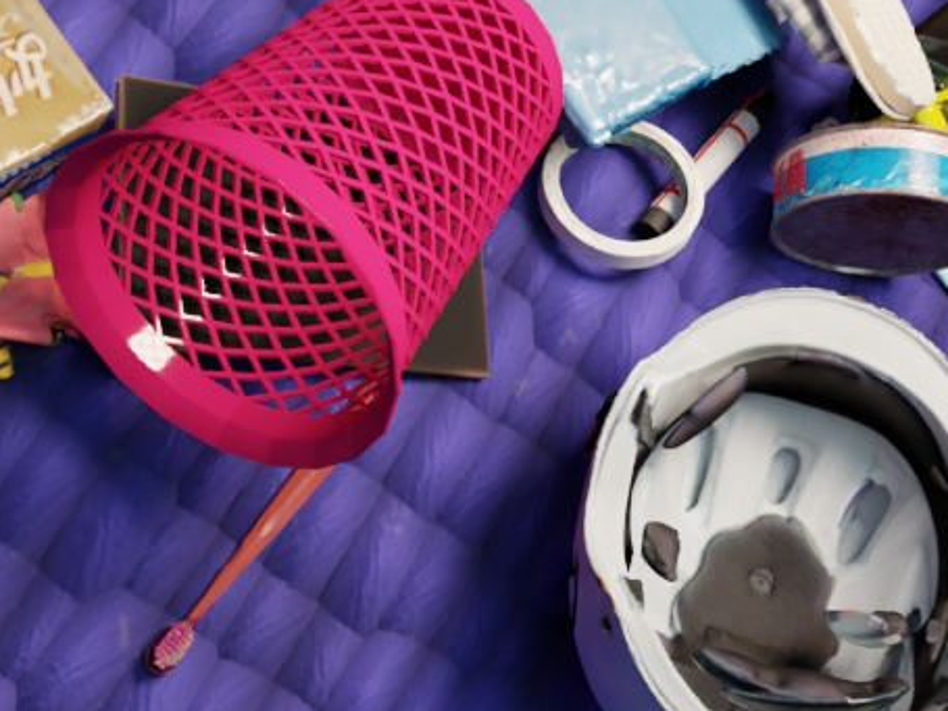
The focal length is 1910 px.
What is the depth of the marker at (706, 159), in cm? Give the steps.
Opposite edges: (773, 94), (634, 239)
Actual span across the line of sight ≈ 12.1 cm
Span in the image = √((773 − 634)² + (239 − 94)²) = 201 px
Depth = focal length × actual span / span in the image = 1910 × 12.1 / 201 = 115.0 cm
